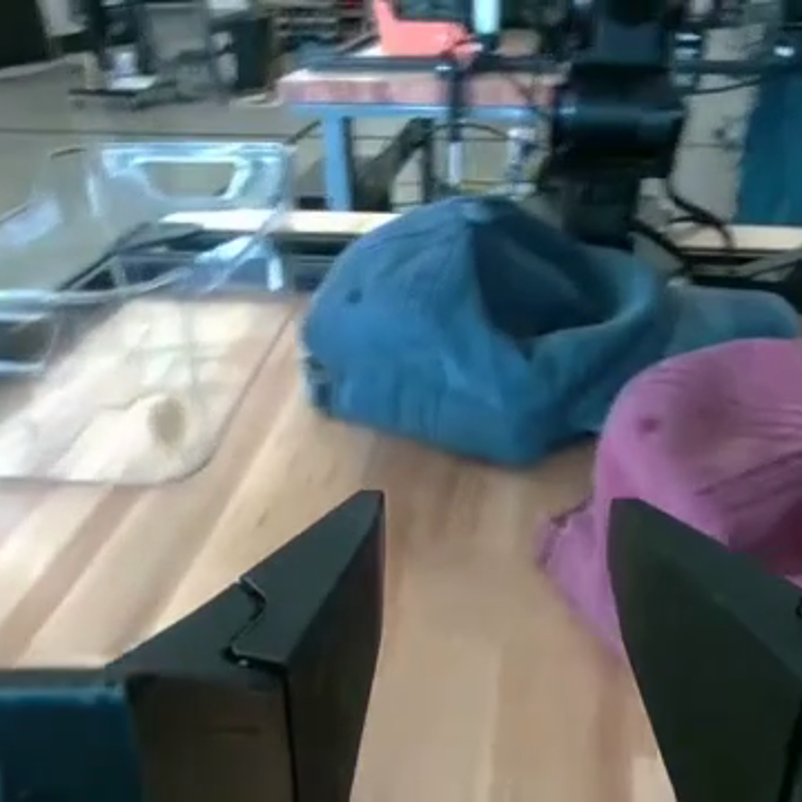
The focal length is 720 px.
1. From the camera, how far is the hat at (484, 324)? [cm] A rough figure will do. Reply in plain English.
The hat at (484, 324) is at a depth of 35 cm.
